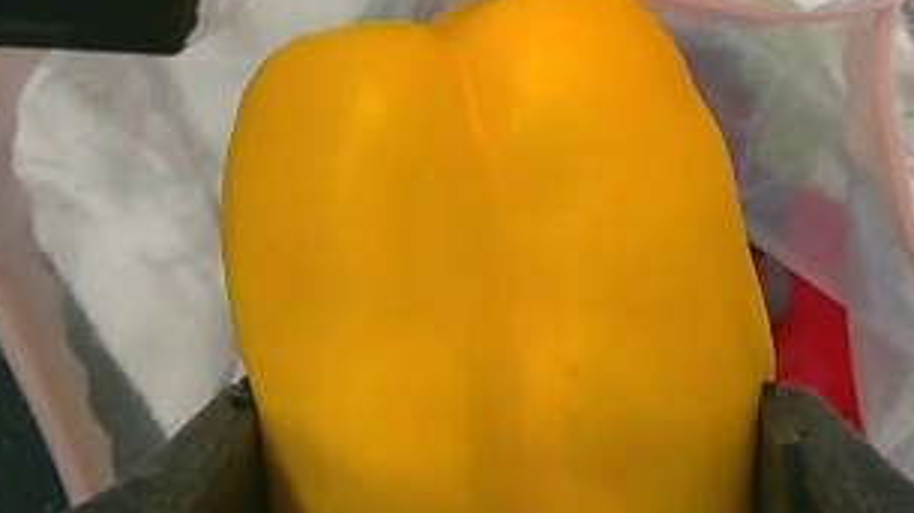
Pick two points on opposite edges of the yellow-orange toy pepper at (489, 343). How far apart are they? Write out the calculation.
True size ≈ 5.9 cm
Endpoints: (252, 391), (763, 288)
Size in the image = √((763 - 252)² + (391 - 288)²) = 521 px
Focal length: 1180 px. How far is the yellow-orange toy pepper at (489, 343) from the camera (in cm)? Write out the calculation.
Distance = focal length × true size / size in the image = 1180 × 5.9 / 521 = 13.4 cm
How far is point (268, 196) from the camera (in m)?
0.129
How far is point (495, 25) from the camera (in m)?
0.133
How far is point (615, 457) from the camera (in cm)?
12.7
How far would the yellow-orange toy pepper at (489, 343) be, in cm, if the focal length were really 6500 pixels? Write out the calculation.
Distance = focal length × true size / size in the image = 6500 × 5.9 / 521 = 73.6 cm
